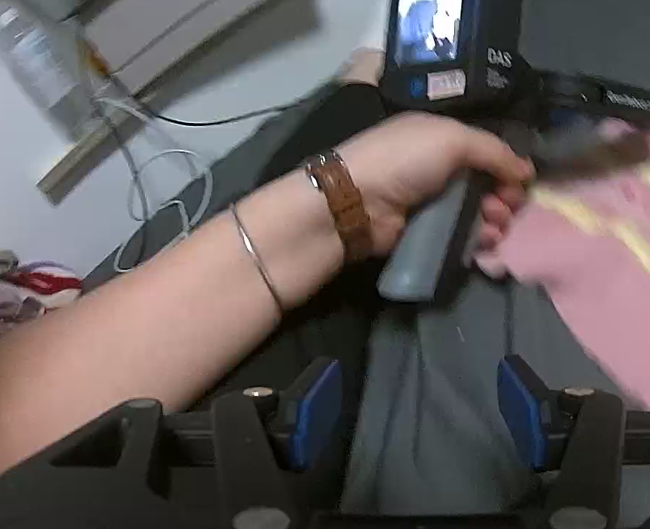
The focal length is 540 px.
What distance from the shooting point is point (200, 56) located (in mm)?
655

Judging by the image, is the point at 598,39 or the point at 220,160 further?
the point at 220,160

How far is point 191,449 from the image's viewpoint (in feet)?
0.298

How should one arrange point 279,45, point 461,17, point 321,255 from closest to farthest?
1. point 461,17
2. point 321,255
3. point 279,45

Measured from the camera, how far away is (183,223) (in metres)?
0.634

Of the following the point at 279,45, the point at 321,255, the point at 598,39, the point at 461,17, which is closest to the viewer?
the point at 461,17

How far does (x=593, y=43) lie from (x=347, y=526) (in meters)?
0.495

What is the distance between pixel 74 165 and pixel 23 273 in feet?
0.532

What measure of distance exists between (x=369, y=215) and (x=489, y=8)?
117 mm

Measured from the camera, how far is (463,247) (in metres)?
0.281

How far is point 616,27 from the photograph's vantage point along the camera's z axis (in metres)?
0.416

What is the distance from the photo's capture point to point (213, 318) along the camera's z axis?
0.847 ft

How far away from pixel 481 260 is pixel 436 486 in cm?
13.4

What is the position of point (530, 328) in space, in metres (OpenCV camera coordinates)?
(0.107, 0.034, 0.266)

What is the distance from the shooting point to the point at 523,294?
28.3 centimetres

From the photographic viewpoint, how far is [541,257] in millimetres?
287

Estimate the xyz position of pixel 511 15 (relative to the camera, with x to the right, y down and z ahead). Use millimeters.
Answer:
(83, -115, 217)

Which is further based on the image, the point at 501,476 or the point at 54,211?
the point at 54,211

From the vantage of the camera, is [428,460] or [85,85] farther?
[85,85]

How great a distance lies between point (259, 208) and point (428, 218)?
87mm

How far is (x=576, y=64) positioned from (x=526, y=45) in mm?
87

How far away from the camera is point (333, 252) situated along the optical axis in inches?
10.71

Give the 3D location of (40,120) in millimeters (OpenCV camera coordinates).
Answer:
(-413, -194, 667)
